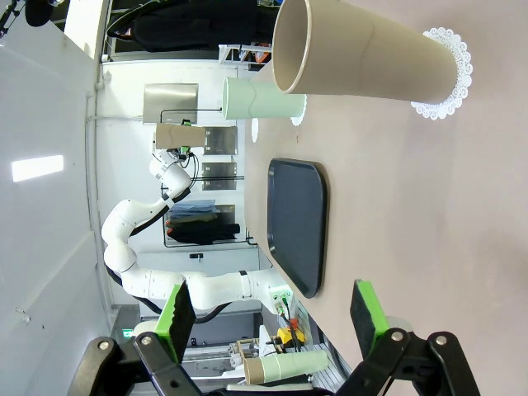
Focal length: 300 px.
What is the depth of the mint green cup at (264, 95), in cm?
60.0
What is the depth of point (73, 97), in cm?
281.5
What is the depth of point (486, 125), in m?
0.198
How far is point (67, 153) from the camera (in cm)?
284.2
